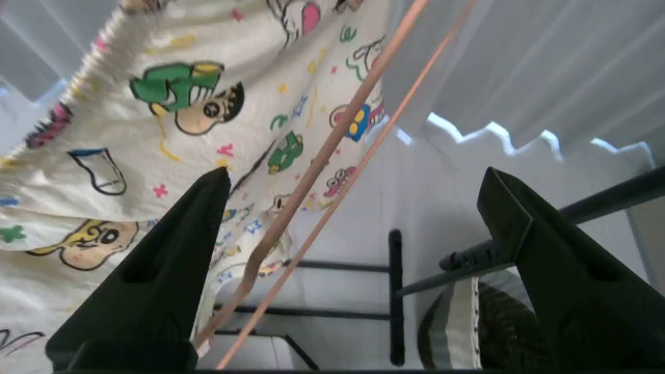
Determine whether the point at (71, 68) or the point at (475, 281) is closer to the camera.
Between the point at (71, 68) and the point at (475, 281), the one that comes first in depth is the point at (475, 281).
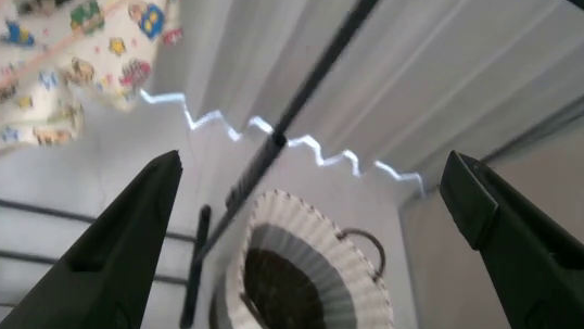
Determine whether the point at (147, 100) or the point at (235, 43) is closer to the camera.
Between the point at (147, 100) and the point at (235, 43), the one that comes first in depth is the point at (235, 43).
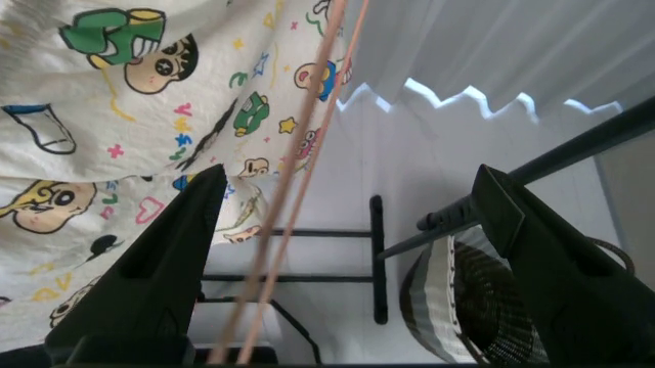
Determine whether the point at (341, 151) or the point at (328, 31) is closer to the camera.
Between the point at (341, 151) and the point at (328, 31), the one that comes first in depth is the point at (328, 31).
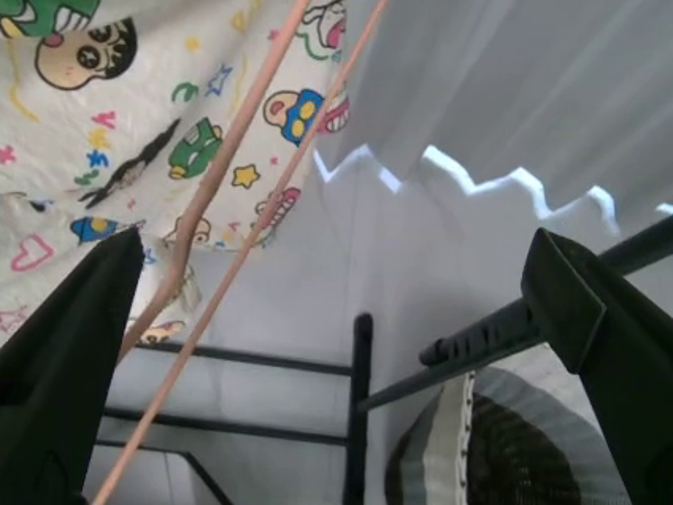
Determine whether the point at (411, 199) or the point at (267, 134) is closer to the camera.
Between the point at (411, 199) and the point at (267, 134), the one that comes first in depth is the point at (267, 134).
